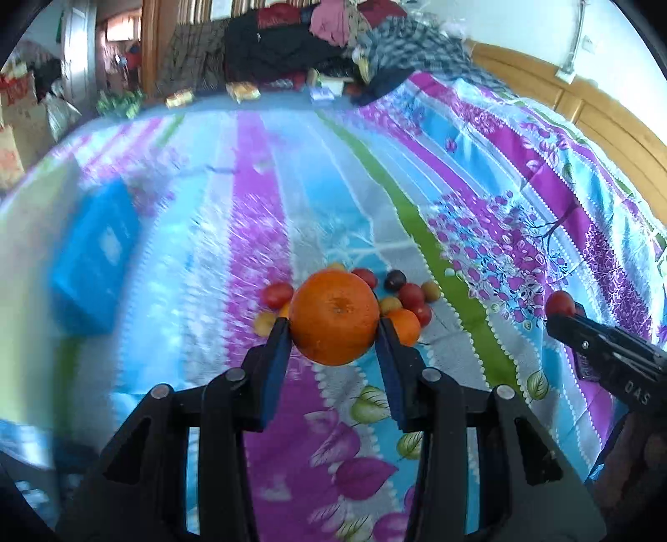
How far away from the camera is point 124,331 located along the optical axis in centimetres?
18.4

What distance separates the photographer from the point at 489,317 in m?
0.270

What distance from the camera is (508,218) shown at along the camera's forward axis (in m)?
0.446

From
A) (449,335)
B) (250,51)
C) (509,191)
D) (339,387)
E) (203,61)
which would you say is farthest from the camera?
(203,61)

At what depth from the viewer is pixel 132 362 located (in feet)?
0.547

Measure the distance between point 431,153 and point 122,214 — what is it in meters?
0.702

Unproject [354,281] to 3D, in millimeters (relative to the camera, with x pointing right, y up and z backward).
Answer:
(11, -7, -114)

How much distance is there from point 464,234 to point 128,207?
49.8 cm

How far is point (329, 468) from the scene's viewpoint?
0.150 meters

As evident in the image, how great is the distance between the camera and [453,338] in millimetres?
246

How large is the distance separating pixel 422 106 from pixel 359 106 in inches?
11.15

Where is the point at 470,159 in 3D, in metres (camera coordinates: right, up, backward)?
(0.364, 0.270, -0.548)

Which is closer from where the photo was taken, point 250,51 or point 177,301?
point 177,301

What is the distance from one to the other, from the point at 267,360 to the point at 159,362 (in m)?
0.164

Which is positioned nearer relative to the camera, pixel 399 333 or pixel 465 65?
pixel 399 333

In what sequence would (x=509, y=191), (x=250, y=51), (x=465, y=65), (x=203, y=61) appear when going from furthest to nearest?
1. (x=203, y=61)
2. (x=250, y=51)
3. (x=465, y=65)
4. (x=509, y=191)

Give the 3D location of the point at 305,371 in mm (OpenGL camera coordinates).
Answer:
(-20, -93, -209)

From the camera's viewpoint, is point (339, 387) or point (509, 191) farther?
point (509, 191)

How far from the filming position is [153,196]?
0.330 m

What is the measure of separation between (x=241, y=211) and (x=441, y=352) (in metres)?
0.306

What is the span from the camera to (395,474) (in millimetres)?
149

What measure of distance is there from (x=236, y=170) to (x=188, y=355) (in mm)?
330

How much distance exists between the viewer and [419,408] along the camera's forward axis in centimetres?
6.5
